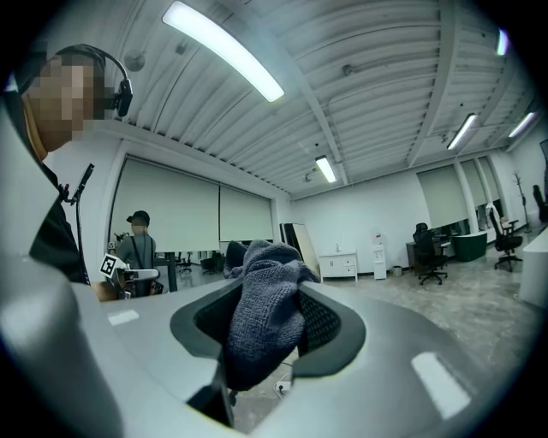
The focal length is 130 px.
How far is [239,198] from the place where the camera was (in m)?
3.085

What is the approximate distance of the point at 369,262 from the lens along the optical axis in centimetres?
310.7

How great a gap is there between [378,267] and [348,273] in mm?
803

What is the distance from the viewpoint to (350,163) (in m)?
2.845

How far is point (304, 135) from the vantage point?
1.966m

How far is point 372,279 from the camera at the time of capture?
2.705m

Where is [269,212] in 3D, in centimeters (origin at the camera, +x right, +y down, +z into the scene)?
(-3.2, -13.5, 397.7)

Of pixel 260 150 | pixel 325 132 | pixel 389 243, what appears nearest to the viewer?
pixel 325 132

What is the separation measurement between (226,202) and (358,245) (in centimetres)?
381.4

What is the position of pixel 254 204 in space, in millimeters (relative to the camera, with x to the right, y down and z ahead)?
(-426, -354, 3508)

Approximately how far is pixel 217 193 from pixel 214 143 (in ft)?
3.427

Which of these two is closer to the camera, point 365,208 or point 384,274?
point 384,274

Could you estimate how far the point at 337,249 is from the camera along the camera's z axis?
370.3cm

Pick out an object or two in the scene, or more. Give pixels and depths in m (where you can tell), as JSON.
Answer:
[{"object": "cloth", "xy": [260, 316]}, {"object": "cabinet", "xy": [338, 266], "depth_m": 3.209}]

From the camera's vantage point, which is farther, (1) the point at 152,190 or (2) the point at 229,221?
(2) the point at 229,221

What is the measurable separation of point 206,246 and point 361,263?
4078 mm

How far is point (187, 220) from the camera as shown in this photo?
205.5 cm

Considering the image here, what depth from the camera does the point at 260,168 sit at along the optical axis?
113.75 inches
